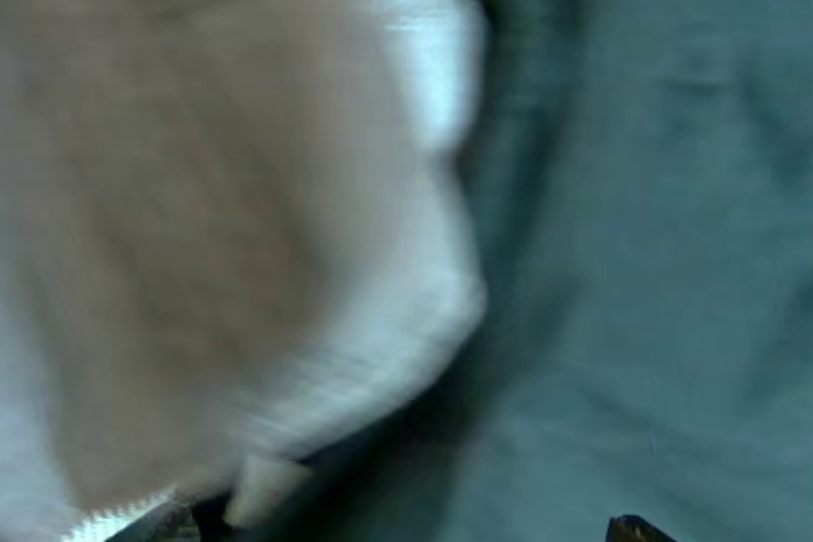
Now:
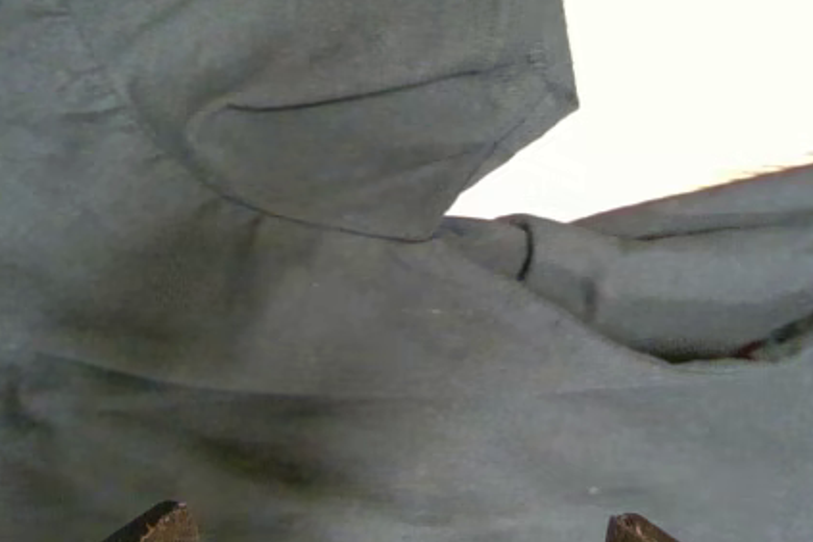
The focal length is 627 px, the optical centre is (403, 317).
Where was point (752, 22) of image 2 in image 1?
out of view
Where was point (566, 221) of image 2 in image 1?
out of view
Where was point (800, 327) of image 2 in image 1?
out of view
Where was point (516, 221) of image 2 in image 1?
out of view
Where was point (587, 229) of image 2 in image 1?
out of view
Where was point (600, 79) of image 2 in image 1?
out of view
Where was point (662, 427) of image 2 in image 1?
out of view
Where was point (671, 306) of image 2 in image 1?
out of view
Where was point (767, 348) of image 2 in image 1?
out of view
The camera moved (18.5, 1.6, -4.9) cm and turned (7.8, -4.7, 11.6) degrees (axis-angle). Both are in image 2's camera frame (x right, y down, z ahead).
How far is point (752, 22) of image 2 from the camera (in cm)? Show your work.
Same point in image 1: out of view, so can't triangulate
Depth by eye ≈ 24.8 cm
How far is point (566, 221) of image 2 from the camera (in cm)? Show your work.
Same point in image 1: out of view, so can't triangulate
Depth by eye ≈ 25.1 cm
